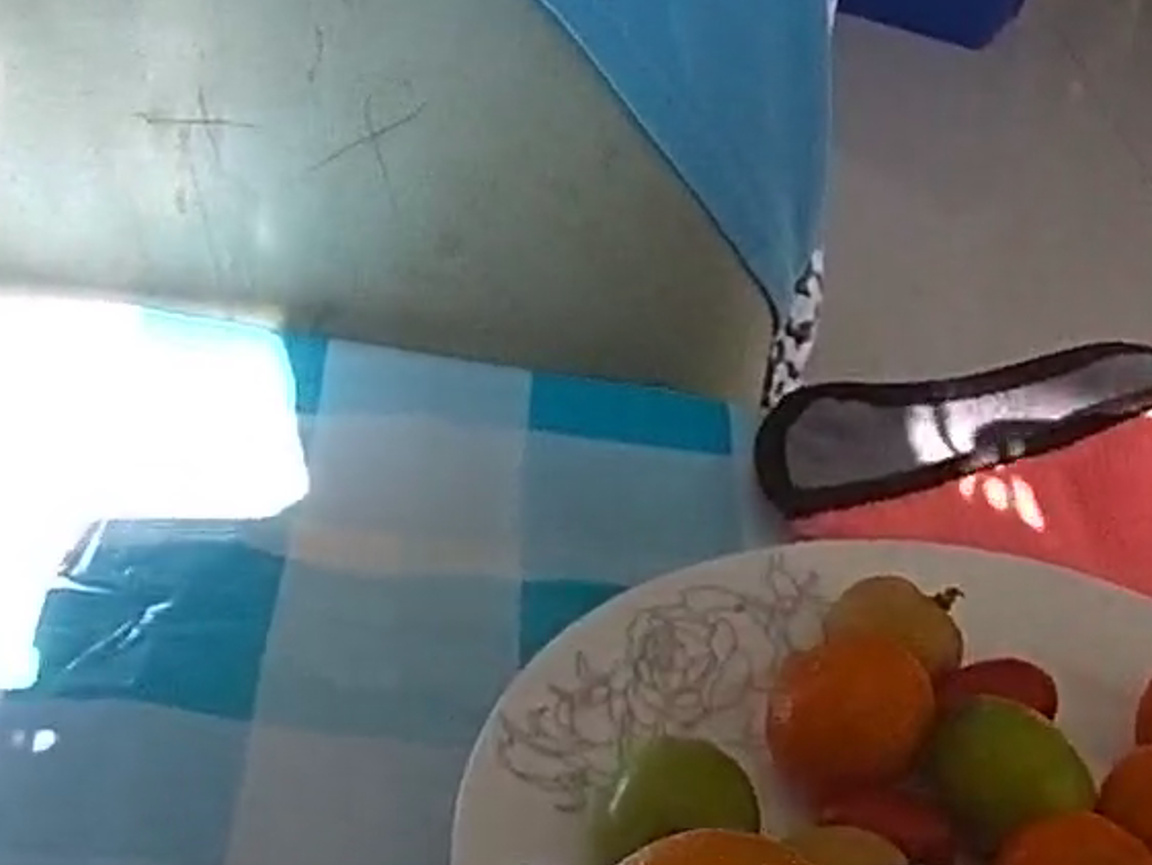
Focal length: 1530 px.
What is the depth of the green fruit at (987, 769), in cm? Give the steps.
Physical size: about 2.7 cm
Edges: (938, 791), (1064, 736)
Apparent size = sqrt((1064 - 938)^2 + (791 - 736)^2) = 137 px
Distance = focal length * physical size / apparent size = 1530 * 2.7 / 137 = 30.2 cm
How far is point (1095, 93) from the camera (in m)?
1.73
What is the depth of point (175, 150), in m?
0.38
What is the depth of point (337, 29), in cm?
36.6
